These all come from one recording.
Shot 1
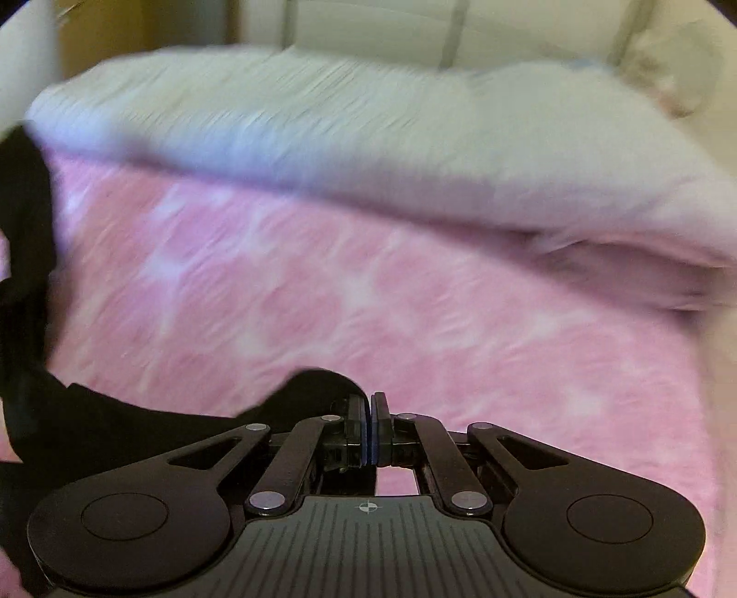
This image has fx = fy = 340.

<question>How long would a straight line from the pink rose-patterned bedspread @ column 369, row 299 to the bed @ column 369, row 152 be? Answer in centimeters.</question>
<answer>22.4</answer>
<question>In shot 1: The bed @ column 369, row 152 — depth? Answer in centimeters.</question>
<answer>46.4</answer>
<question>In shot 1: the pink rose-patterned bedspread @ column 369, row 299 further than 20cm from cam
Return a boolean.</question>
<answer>True</answer>
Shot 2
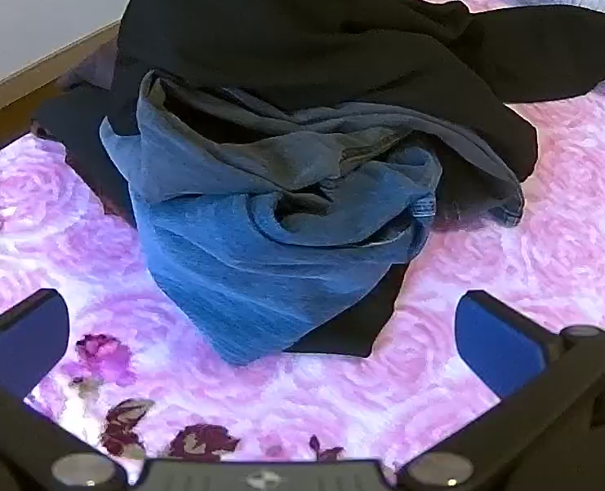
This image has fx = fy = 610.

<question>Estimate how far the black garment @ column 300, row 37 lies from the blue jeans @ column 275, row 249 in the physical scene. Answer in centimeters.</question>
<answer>17.1</answer>
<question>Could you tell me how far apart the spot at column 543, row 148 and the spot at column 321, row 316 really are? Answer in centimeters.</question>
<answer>39.6</answer>
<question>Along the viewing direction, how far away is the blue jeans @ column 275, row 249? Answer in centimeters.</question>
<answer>44.0</answer>
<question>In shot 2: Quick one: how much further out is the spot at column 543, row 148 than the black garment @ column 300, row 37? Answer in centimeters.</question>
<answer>28.6</answer>
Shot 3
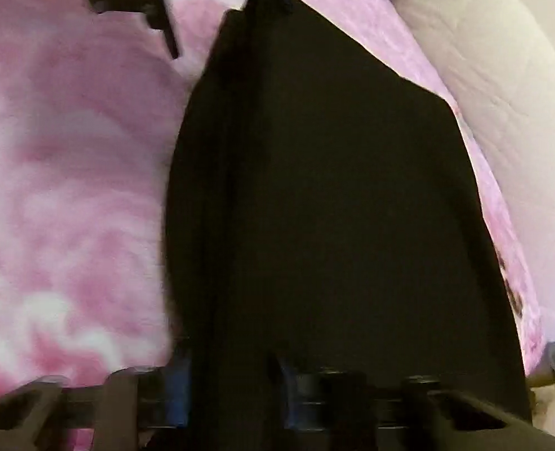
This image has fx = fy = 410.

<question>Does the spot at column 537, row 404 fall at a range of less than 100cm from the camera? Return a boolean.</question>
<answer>True</answer>
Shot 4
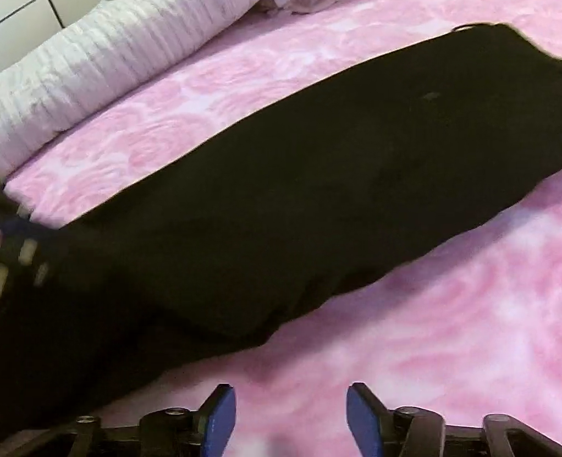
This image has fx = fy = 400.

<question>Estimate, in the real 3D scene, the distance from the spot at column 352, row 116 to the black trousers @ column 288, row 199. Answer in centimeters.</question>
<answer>10.0</answer>
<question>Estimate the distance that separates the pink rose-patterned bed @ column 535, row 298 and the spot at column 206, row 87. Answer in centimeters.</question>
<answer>45.0</answer>
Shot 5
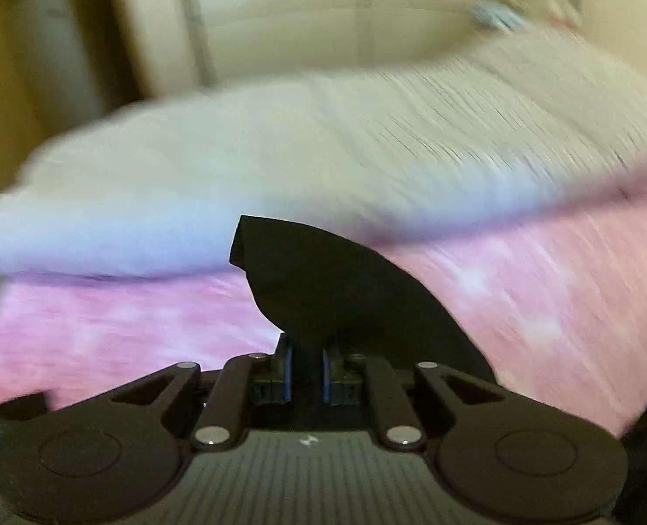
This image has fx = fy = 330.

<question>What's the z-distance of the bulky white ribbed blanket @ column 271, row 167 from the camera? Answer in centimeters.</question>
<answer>53.7</answer>
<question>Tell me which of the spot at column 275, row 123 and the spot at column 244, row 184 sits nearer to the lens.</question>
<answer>spot at column 244, row 184</answer>
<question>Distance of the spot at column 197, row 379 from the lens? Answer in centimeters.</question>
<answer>8.7</answer>
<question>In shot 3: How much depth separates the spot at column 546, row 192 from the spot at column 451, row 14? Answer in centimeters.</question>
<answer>16.7</answer>
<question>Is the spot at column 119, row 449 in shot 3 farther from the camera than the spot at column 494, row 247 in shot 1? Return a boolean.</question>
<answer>False</answer>
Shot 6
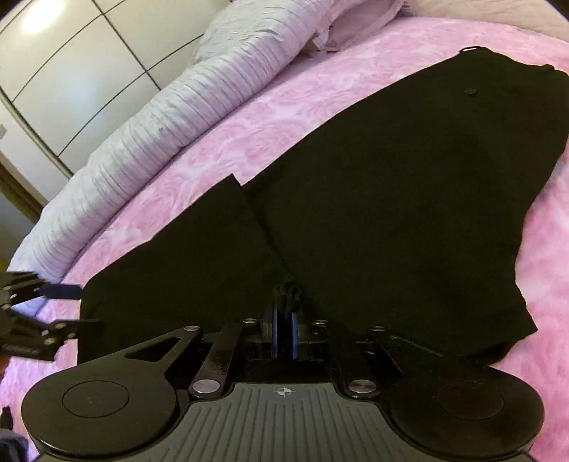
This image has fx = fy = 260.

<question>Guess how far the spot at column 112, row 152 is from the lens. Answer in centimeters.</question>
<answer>40.3</answer>
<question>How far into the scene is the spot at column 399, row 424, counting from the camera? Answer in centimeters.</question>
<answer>4.3</answer>
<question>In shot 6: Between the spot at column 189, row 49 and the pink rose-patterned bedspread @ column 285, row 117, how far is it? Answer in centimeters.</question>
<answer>179.7</answer>
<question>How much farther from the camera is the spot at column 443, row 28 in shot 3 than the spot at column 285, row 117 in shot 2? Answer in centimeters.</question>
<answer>28.5</answer>
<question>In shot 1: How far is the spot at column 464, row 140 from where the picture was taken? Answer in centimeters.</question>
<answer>46.1</answer>
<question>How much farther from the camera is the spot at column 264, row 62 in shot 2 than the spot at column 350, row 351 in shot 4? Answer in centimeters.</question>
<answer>25.9</answer>
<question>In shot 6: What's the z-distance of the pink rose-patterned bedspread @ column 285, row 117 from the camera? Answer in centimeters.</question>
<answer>34.6</answer>
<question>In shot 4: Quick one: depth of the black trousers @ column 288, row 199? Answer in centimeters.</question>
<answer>25.4</answer>
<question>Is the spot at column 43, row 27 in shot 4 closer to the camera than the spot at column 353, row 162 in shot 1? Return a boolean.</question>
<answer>False</answer>
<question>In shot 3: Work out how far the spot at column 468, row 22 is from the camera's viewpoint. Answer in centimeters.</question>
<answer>74.1</answer>
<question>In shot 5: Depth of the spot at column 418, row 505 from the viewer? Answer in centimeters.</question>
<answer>4.1</answer>
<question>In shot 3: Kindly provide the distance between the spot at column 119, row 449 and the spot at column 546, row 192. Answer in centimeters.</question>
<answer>73.2</answer>
